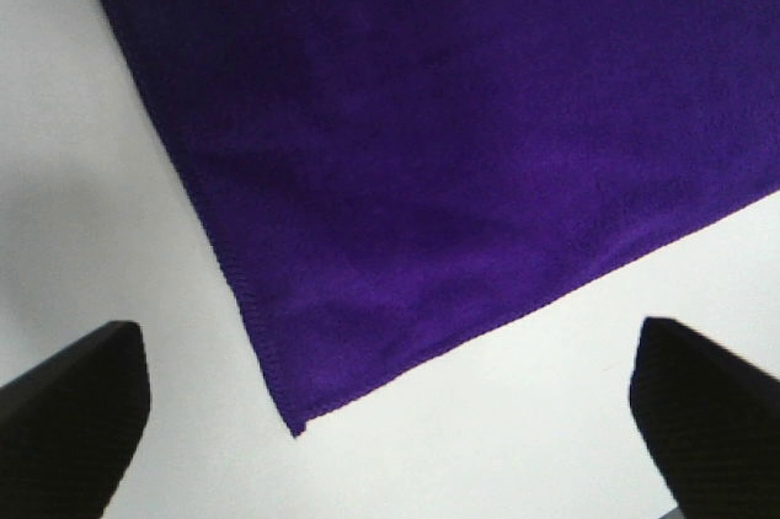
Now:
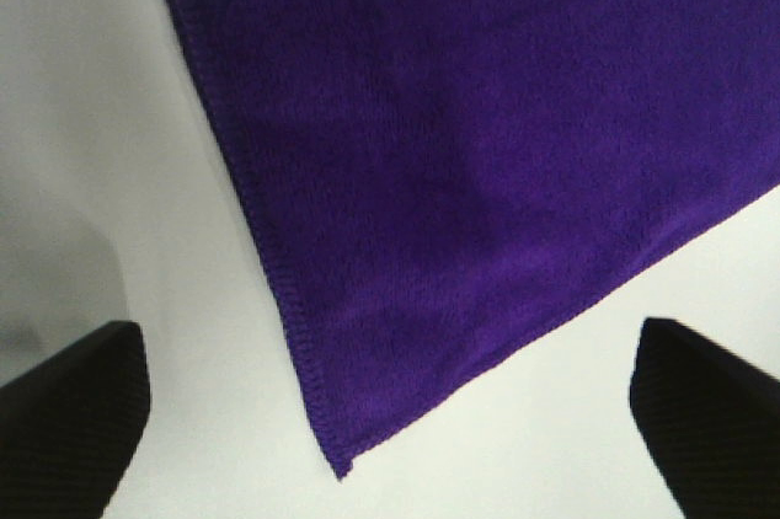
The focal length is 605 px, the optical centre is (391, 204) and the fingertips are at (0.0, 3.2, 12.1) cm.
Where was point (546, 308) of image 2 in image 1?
[494, 306]
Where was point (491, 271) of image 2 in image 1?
[433, 272]
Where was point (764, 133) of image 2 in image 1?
[748, 143]
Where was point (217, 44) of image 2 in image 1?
[168, 96]
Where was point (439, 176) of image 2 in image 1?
[376, 192]
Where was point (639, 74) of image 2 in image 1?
[586, 94]
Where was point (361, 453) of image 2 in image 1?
[313, 417]
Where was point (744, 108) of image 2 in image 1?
[721, 120]
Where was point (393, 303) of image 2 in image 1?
[336, 297]
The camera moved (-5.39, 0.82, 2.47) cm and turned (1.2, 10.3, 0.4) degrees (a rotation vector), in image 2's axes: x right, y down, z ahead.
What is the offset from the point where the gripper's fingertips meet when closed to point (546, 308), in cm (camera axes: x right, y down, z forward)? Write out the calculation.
Match in image 1: (494, 306)
Lens distortion: small
Without the rotation = (494, 306) rotated by (-1.2, -10.3, -0.4) degrees = (385, 317)
Shift in x = 385 - 546 = -161 px
Pixels from centre = 385 - 391 = -6 px
Depth = (focal length · move right - pixels from centre · move ahead) / shift = (605 · (-5.39) - (-6) · 2.47) / (-161) = (-3260.95 - (-14.82)) / (-161) = -3246.13 / (-161) = 20.2 cm
Right of the camera = (x - centre x) · depth / focal length = (546 - 391) · 20.2 / 605 = 5.2 cm
Down from the camera = (y - centre y) · depth / focal length = (308 - 204) · 20.2 / 605 = 3.5 cm
From the fingertips = (right, down, depth) - fingertips = (5.2, 3.5, 20.2) - (0.0, 3.2, 12.1) = (5.2, 0.3, 8.1) cm
Between the fingers? no
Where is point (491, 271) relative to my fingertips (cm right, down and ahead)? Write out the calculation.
Match in image 1: (433, 272)
Lens distortion: small
Without the rotation = (433, 272) rotated by (-1.2, -10.3, -0.4) degrees = (324, 285)
Shift in x = 324 - 491 = -167 px
Pixels from centre = 324 - 391 = -67 px
Depth = (focal length · move right - pixels from centre · move ahead) / shift = (605 · (-5.39) - (-67) · 2.47) / (-167) = (-3260.95 - (-165.49)) / (-167) = -3095.46 / (-167) = 18.5 cm
Right of the camera = (x - centre x) · depth / focal length = (491 - 391) · 18.5 / 605 = 3.1 cm
Down from the camera = (y - centre y) · depth / focal length = (271 - 204) · 18.5 / 605 = 2.0 cm
From the fingertips = (right, down, depth) - fingertips = (3.1, 2.0, 18.5) - (0.0, 3.2, 12.1) = (3.1, -1.2, 6.4) cm
Between the fingers? no
